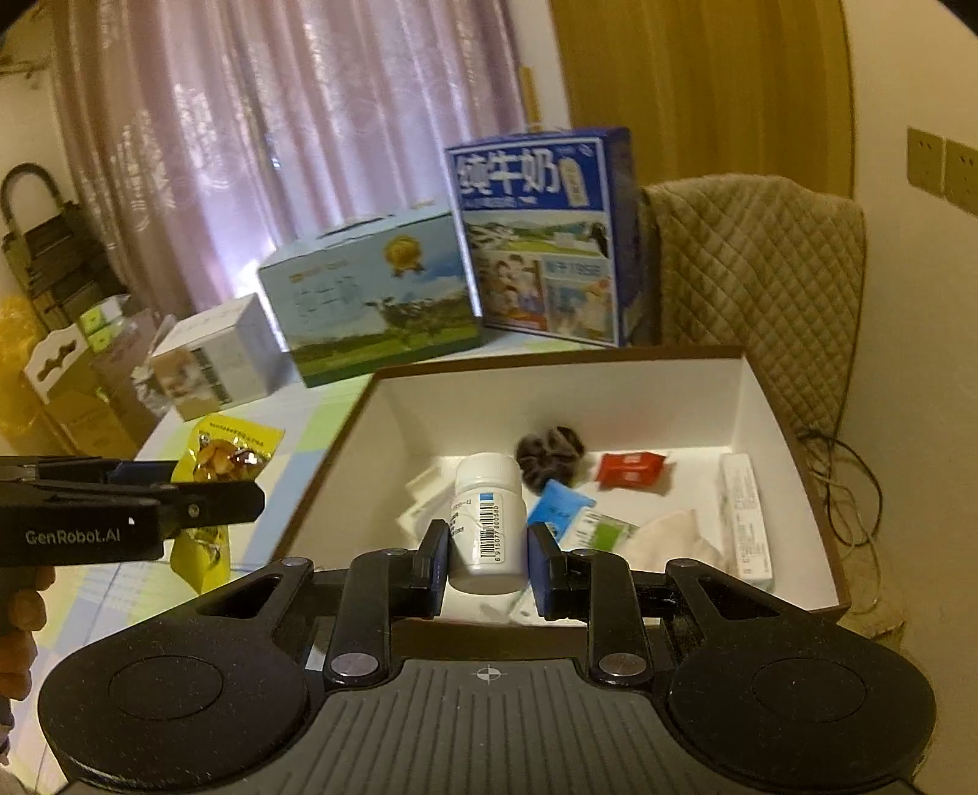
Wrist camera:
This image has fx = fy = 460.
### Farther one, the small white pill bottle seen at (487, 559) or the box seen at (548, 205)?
the box

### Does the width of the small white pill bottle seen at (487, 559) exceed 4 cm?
no

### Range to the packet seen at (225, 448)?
around 20.0 cm

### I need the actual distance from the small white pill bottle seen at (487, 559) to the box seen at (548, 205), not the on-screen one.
around 48.9 cm

